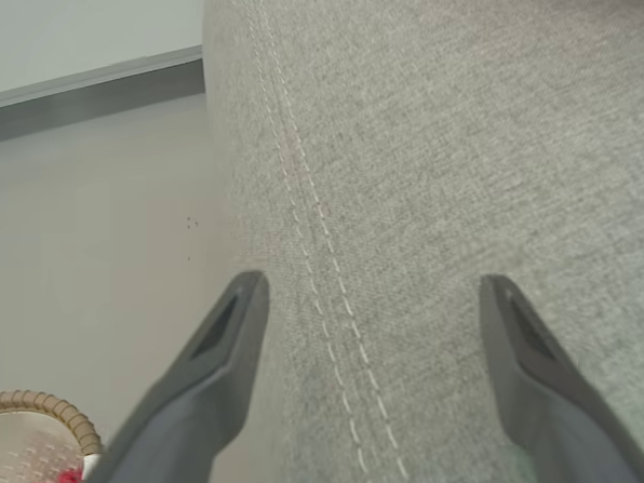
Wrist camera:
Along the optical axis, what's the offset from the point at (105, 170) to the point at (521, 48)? -0.552 m
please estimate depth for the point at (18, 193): 0.687 m
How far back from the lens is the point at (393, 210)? 0.131 m
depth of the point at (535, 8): 0.150 m
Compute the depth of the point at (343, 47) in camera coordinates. 0.176 m
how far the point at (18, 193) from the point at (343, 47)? 0.643 m
